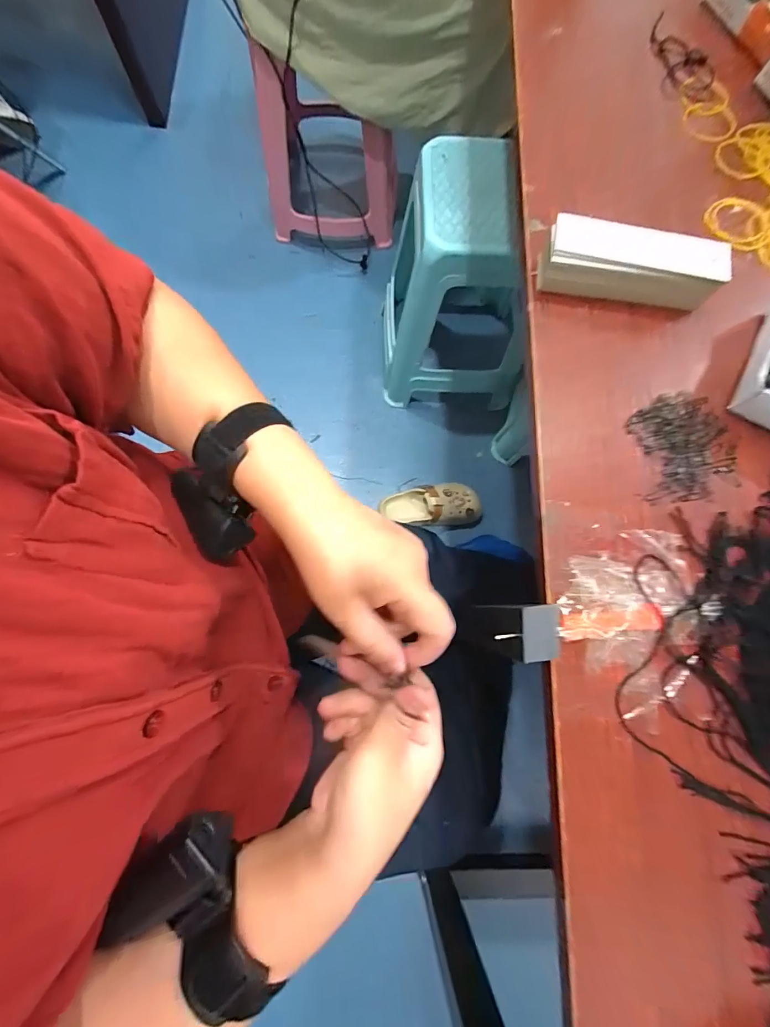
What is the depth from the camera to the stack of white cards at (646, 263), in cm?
30.3
